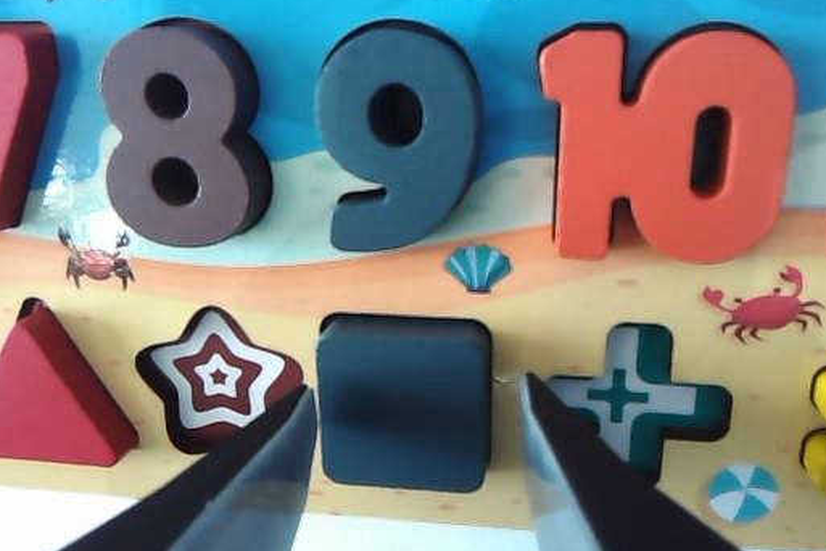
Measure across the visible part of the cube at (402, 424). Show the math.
True size: about 3.6 cm
Endpoints: (400, 488), (406, 316)
Size in pixels = sqrt((406 - 400)^2 + (488 - 316)^2) = 172 px
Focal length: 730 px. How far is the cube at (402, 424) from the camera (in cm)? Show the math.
Depth = focal length * true size / size in pixels = 730 * 3.6 / 172 = 15.3 cm
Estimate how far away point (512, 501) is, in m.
0.158
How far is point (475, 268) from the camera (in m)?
0.143
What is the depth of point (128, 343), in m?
0.160
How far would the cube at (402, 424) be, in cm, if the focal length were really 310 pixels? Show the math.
Depth = focal length * true size / size in pixels = 310 * 3.6 / 172 = 6.5 cm
